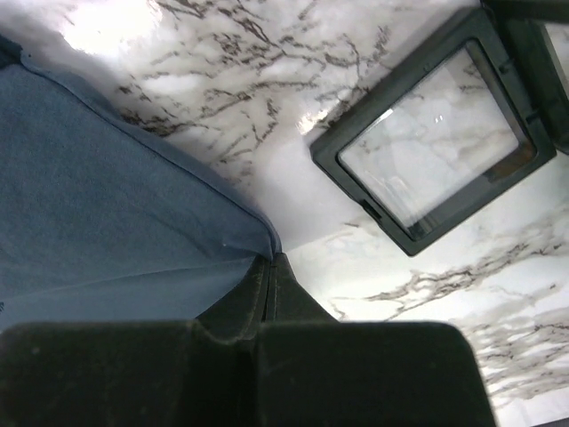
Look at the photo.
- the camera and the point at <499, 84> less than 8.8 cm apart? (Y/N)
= N
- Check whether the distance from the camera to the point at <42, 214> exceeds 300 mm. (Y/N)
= N
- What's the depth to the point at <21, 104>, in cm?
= 10.9
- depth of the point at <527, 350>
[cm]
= 22.4
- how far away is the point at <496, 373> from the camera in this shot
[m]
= 0.234
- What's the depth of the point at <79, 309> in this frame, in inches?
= 6.4
